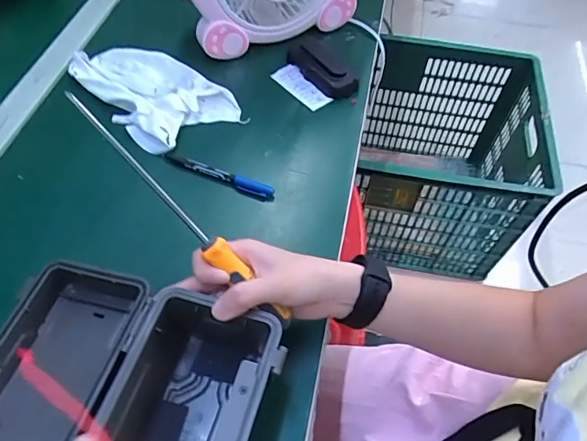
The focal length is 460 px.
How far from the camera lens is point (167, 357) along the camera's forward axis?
398mm

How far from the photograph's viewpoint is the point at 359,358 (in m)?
0.56

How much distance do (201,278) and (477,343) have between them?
25.4cm

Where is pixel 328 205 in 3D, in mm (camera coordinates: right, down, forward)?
(41, -18, 541)

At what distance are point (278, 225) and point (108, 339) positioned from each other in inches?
8.76

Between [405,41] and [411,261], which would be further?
[411,261]

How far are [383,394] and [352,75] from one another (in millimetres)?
391

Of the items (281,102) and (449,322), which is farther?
(281,102)

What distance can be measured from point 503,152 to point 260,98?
2.708ft

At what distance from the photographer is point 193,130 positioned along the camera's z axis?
0.56 meters

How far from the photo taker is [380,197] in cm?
100.0

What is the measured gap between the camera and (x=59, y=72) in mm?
583

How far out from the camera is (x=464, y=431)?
0.44m

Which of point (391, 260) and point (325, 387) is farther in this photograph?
point (391, 260)

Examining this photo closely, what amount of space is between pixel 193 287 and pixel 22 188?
36.7cm

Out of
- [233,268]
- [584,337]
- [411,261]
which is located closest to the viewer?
[233,268]

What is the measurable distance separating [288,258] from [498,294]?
0.20 m

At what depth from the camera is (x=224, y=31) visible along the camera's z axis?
1.925 feet

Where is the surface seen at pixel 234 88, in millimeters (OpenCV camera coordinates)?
(-74, -167, 581)

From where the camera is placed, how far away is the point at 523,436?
1.351 ft

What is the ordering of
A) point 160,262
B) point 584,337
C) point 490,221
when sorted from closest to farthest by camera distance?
point 584,337
point 160,262
point 490,221

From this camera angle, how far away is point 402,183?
951 millimetres

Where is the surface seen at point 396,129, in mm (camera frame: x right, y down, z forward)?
(293, -257, 1299)
